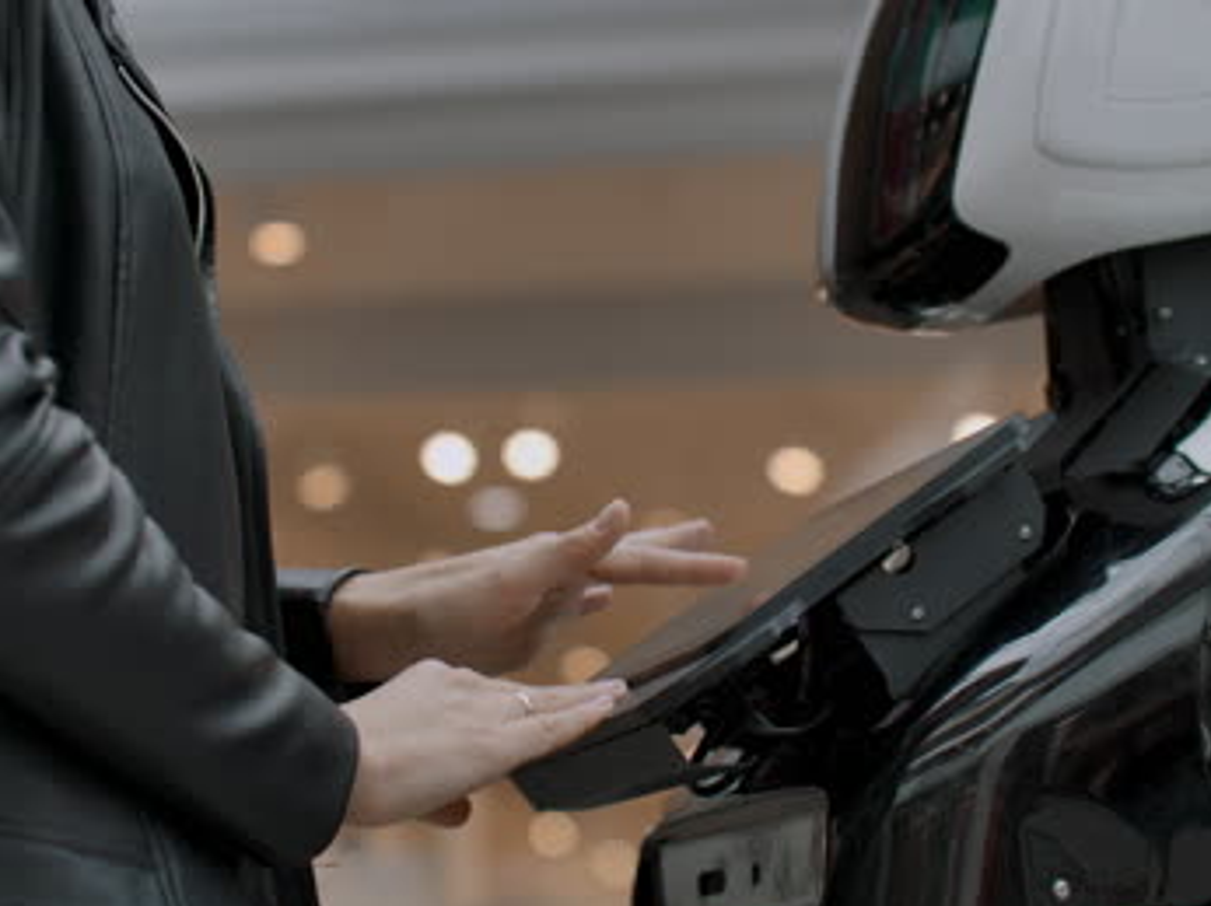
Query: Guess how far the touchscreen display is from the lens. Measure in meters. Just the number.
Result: 1.62
